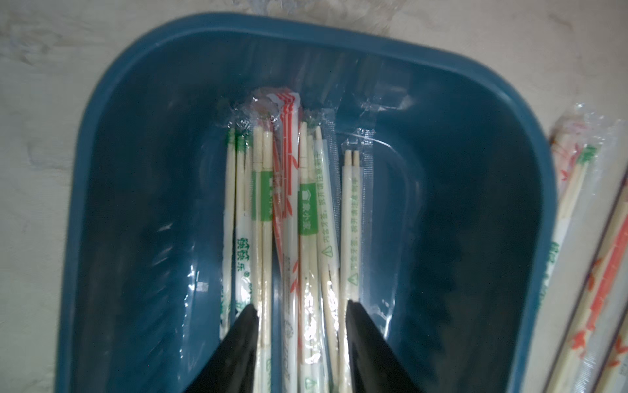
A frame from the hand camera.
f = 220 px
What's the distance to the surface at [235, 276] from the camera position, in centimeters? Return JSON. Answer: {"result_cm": 13.4}
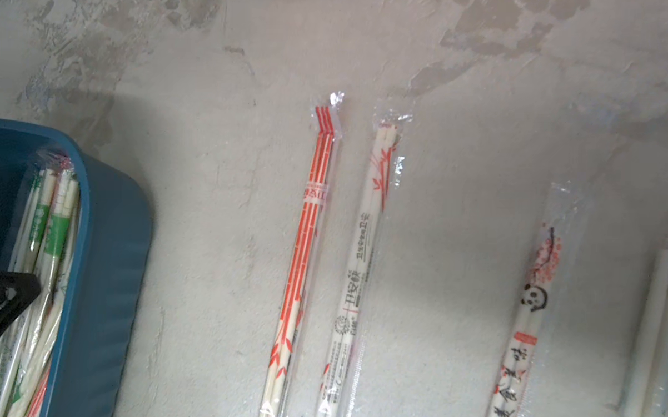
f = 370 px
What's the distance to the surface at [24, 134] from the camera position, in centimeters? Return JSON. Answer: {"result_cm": 21.9}
